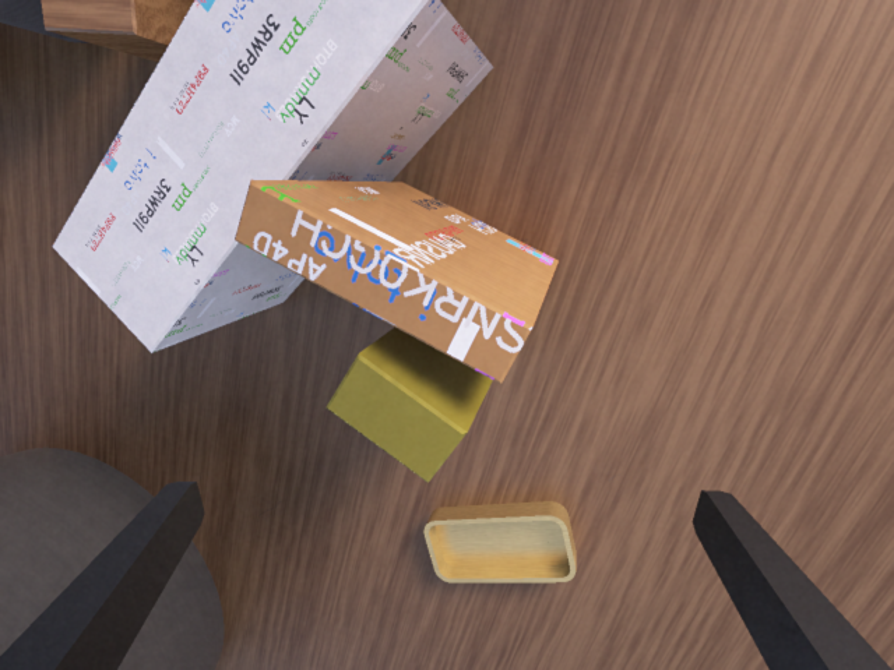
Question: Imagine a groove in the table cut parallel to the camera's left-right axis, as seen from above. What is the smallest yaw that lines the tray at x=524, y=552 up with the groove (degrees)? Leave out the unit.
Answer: 14

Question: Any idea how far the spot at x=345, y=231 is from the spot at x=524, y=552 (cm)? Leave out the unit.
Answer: 19.5

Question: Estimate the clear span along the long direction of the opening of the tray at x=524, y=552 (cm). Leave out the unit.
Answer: 6.5

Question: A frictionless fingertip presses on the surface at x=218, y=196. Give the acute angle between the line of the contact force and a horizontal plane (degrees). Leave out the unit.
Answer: 90

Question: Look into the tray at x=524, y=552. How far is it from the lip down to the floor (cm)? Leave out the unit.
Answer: 0.9

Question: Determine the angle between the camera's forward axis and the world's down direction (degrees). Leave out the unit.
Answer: 22

